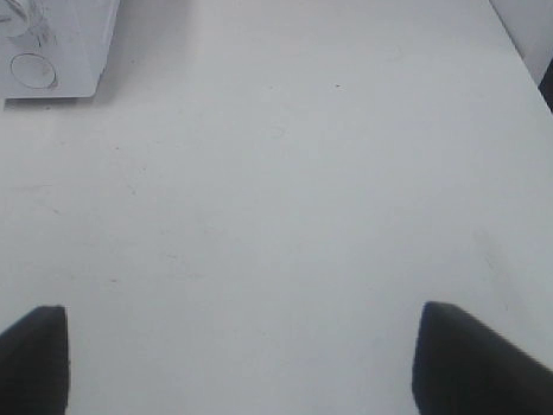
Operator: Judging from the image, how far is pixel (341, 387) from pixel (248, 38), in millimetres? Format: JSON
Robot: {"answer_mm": 371}
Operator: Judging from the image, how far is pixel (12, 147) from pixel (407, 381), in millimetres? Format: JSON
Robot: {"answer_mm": 359}
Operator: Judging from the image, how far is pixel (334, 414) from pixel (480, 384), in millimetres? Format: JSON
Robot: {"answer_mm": 277}
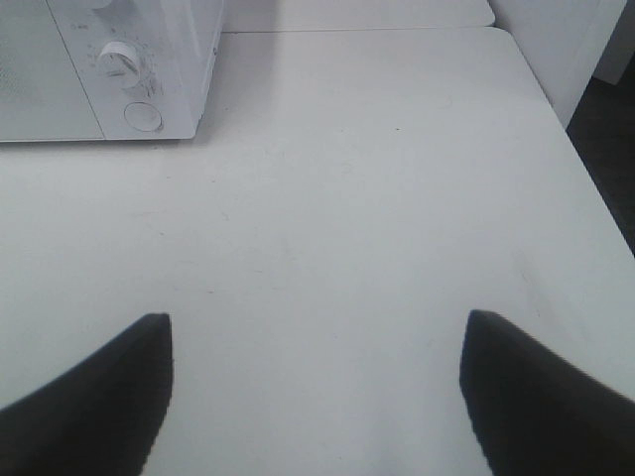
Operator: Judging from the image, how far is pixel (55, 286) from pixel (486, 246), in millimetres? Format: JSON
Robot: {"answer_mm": 374}
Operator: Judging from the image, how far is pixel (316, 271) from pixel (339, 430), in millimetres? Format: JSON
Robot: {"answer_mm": 133}
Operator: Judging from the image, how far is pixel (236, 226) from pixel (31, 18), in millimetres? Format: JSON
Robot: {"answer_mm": 244}
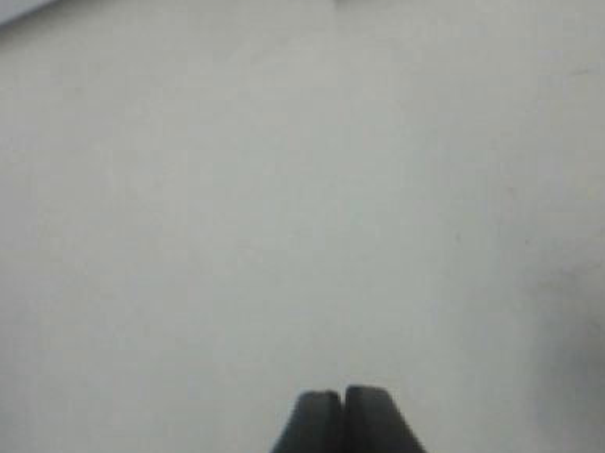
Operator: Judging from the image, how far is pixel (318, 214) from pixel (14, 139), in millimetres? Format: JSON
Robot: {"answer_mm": 122}
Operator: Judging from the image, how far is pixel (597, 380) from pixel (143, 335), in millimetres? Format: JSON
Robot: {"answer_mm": 132}
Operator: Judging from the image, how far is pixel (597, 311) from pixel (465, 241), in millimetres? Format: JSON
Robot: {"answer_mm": 36}
